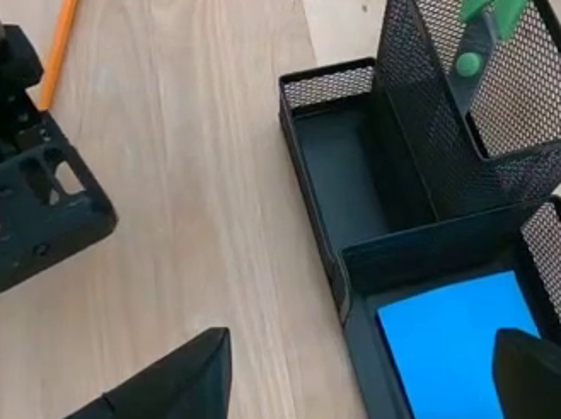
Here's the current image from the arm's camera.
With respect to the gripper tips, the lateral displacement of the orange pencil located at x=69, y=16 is 15.4cm left.
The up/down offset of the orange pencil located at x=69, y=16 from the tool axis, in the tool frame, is 7.4cm up.
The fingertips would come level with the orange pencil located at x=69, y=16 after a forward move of 26.1cm.
